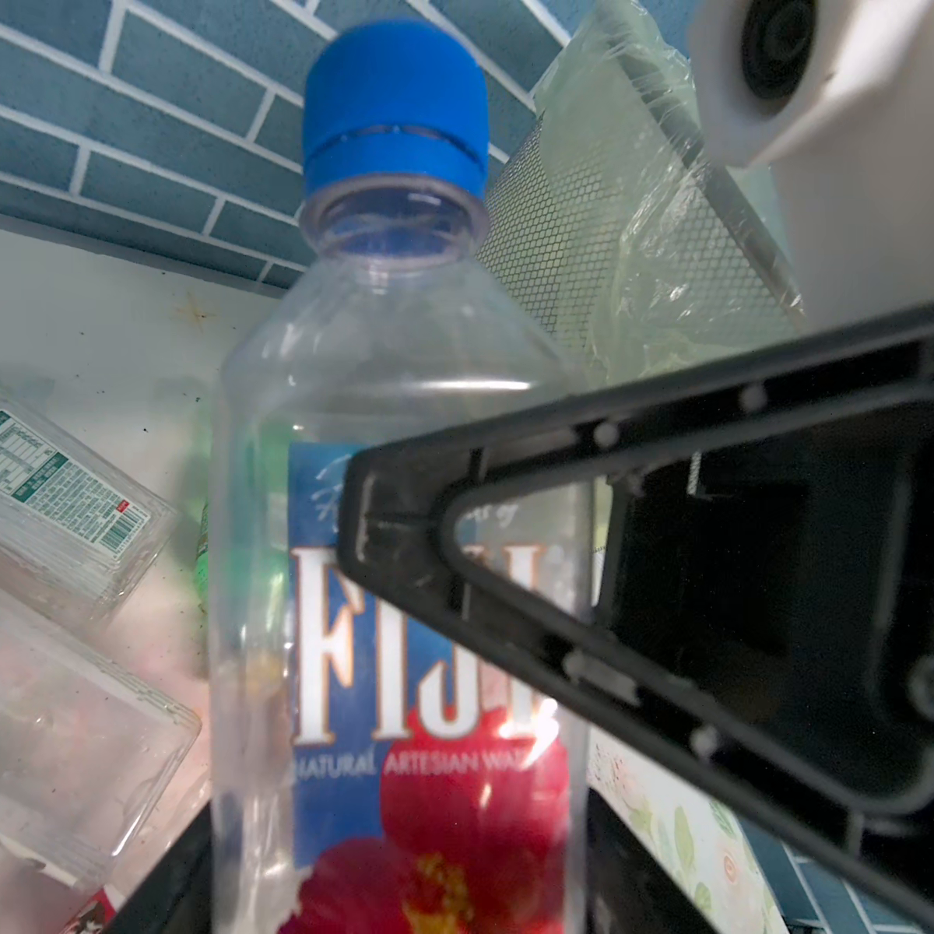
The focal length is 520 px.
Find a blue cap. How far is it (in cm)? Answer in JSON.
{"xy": [396, 89], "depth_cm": 7.5}
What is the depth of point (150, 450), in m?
0.323
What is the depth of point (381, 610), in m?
0.072
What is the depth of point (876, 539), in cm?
6.1
